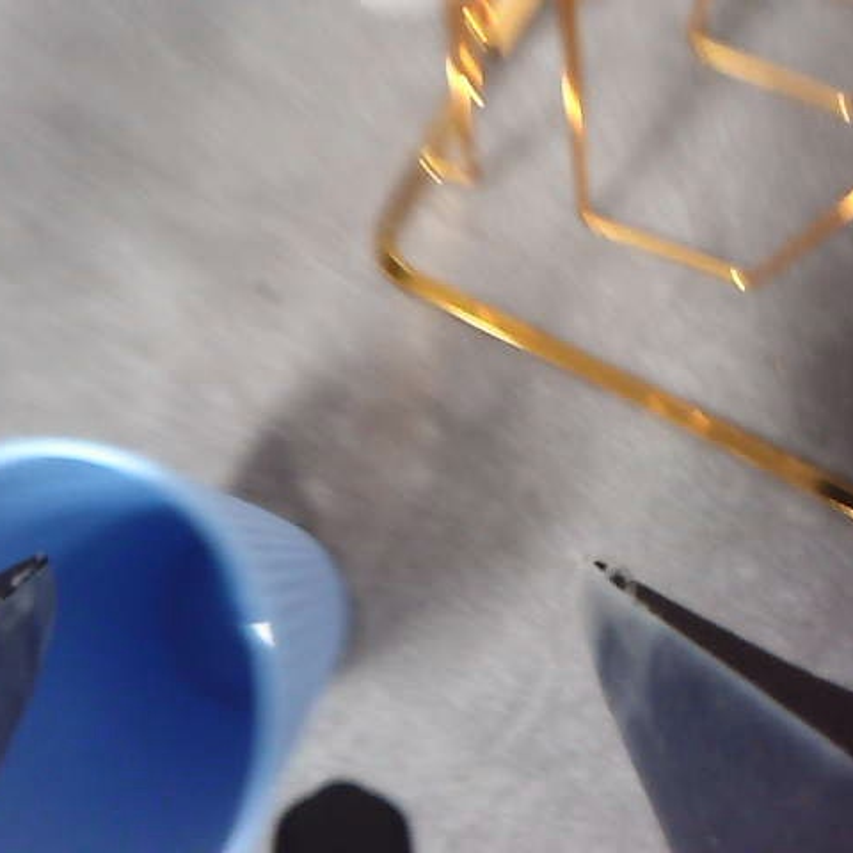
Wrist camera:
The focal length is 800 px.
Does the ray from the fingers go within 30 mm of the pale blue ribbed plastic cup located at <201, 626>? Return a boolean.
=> False
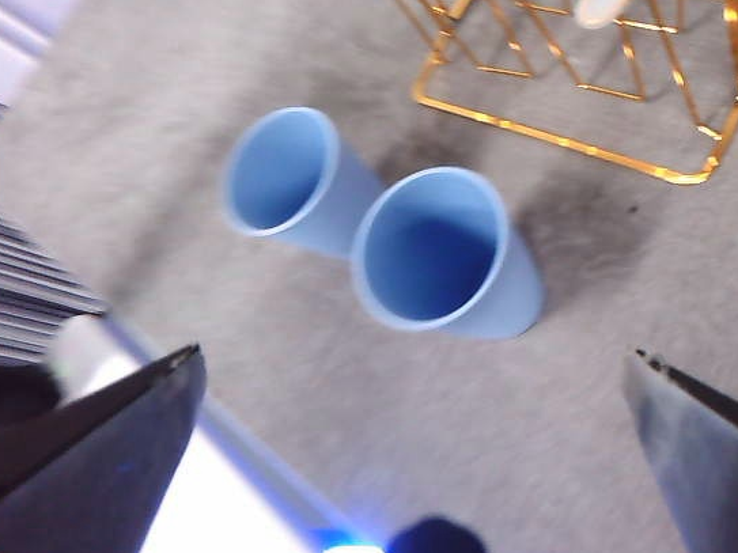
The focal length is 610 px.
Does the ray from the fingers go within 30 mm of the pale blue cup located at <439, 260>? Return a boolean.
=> False
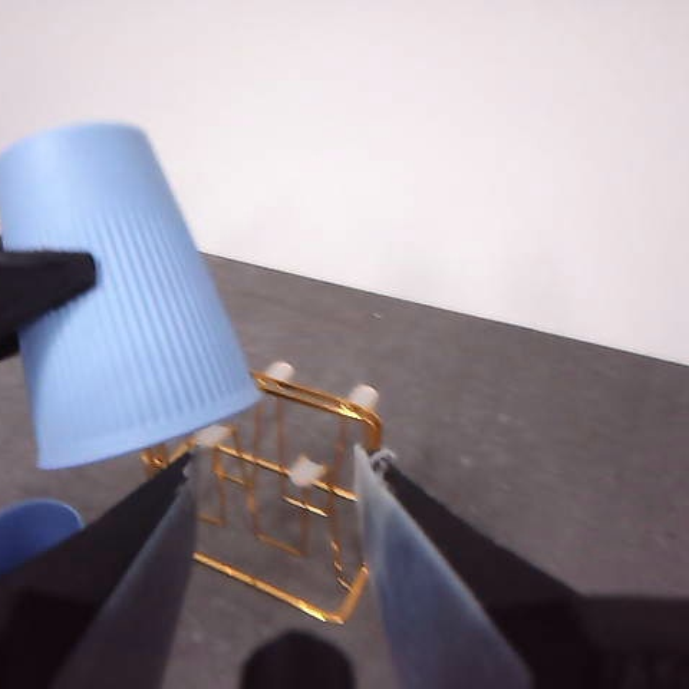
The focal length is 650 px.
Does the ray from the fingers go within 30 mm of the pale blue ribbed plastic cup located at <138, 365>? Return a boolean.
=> False
